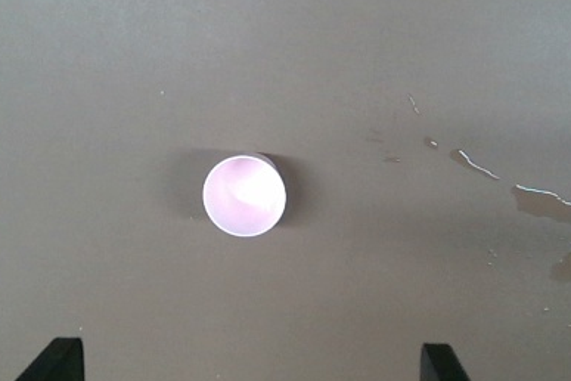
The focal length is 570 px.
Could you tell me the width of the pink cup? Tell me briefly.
Best guess: 3.2 inches.
